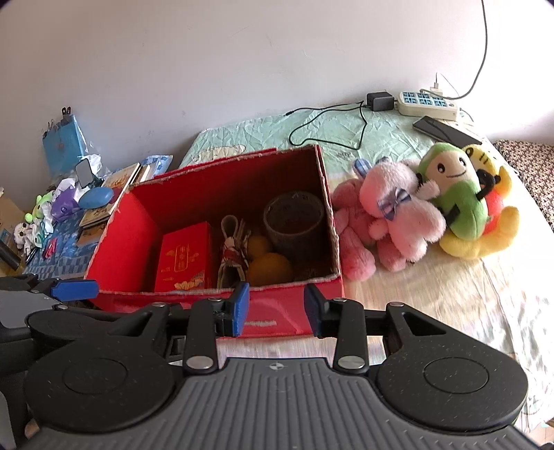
depth at pixel (461, 123) (centimeters) = 48.7
pixel (296, 89)-pixel (199, 201) closer to camera = pixel (199, 201)
range to pixel (423, 275) (centimeters) = 29.3
distance from pixel (444, 154) to pixel (423, 275) (centimeters) = 15.6
pixel (461, 123) → pixel (296, 89) length (centimeters) = 44.5
